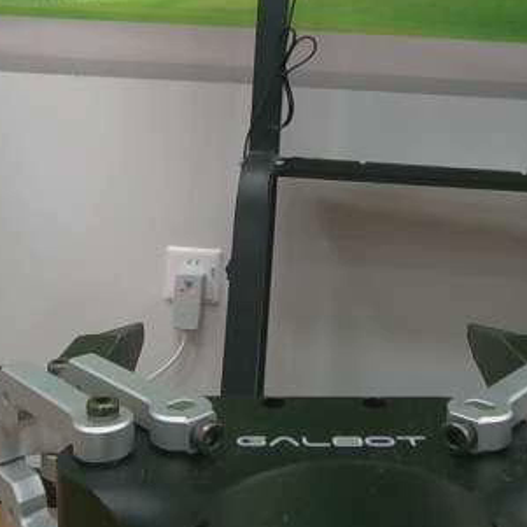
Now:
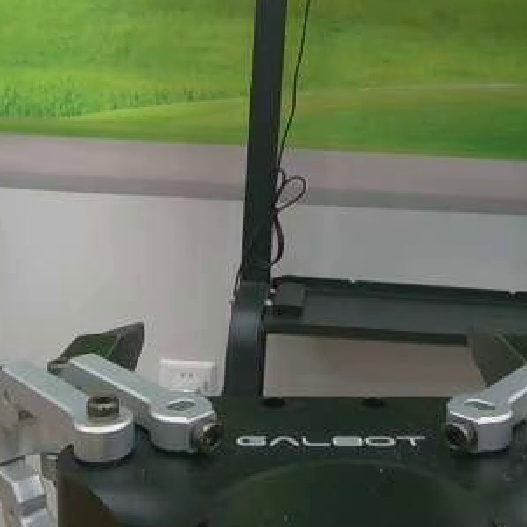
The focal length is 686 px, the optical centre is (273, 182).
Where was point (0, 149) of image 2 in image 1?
[6, 32]
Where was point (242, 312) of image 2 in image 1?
[251, 166]
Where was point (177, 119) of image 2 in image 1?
[185, 2]
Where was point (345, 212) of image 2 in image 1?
[354, 96]
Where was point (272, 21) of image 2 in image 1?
out of view
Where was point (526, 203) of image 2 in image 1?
out of view
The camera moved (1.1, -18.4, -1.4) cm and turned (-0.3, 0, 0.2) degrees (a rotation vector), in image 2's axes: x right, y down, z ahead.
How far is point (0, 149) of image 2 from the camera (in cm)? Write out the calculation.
Same point in image 1: (6, 32)
Lens distortion: small
Corrected for the turn = (6, 32) rotated by (0.3, 0, -0.2) degrees = (5, 29)
Disparity in y = 29 - 149 = -120 px
Pixels from centre = 29 - 182 = -153 px
Depth = (focal length · move down - pixels from centre · move ahead) / disparity = (686 · (-18.4) - (-153) · (-1.4)) / (-120) = (-12622.4 - 214.2) / (-120) = -12836.6 / (-120) = 107.0 cm
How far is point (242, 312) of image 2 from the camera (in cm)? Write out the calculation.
Same point in image 1: (251, 166)
Lens distortion: small
Corrected for the turn = (251, 166) rotated by (0.3, 0, -0.2) degrees = (251, 162)
Disparity in y = 162 - 312 = -150 px
Pixels from centre = 162 - 182 = -20 px
Depth = (focal length · move down - pixels from centre · move ahead) / disparity = (686 · (-18.4) - (-20) · (-1.4)) / (-150) = (-12622.4 - 28) / (-150) = -12650.4 / (-150) = 84.3 cm
